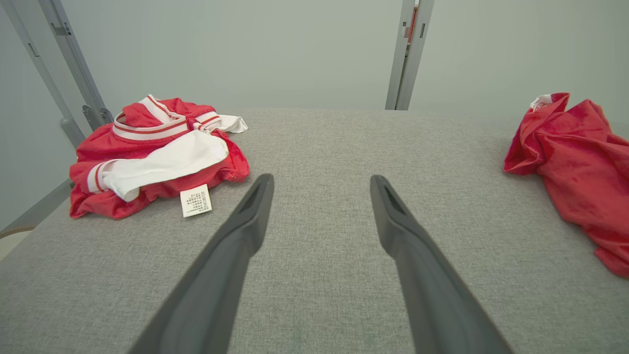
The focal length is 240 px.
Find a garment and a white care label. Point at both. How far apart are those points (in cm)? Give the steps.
Garment: pixel (164, 151), depth ≈ 25.8 cm
White care label: pixel (195, 197), depth ≈ 24.1 cm
Offset across the image ≈ 6.4 cm
Depth offset = 25.8 − 24.1 = 1.7 cm
Distance = √(offset across the image² + depth offset²) = √(6.4² + 1.7²) = 6.6 cm
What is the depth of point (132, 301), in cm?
17.7
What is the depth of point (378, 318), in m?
0.169
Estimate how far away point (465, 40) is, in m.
0.657
